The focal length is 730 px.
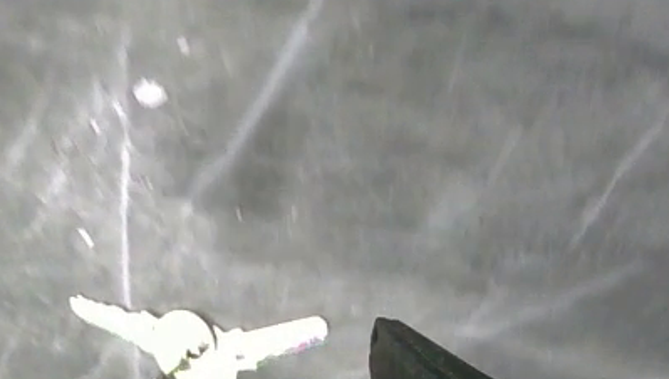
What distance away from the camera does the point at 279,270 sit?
0.189m

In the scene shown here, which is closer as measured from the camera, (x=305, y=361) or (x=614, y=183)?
(x=614, y=183)

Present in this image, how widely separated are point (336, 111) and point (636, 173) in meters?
0.065

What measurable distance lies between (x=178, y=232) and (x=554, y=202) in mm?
92

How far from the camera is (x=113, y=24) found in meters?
0.179

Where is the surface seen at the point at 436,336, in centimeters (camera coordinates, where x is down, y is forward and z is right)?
(3.7, 18.7, 2.5)

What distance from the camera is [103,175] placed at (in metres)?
0.191

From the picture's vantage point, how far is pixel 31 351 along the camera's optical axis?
0.211 meters

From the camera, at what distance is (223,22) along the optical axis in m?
0.174

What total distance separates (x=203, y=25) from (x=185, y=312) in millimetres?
77

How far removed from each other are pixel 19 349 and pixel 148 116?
3.54 inches

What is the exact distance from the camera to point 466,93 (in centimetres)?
17.0

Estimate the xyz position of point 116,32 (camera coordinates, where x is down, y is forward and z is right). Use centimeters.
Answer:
(-4.0, 17.9, -5.5)

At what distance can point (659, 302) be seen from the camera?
0.577ft

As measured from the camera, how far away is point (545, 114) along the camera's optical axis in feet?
0.554

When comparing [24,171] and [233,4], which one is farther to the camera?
[24,171]

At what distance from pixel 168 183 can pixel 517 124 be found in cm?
8.5

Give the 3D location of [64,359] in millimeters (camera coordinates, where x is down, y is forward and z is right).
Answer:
(52, 209, -82)

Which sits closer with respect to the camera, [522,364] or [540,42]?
[540,42]

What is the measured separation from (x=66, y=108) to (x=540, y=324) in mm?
131

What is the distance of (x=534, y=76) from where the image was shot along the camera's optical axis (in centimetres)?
16.7
